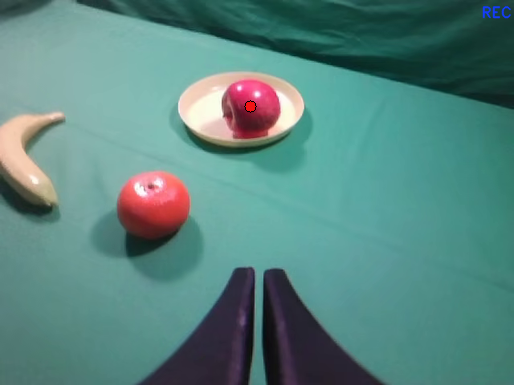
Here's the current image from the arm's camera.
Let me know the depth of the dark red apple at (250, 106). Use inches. 18.0
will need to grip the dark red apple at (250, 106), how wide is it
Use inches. 2.8
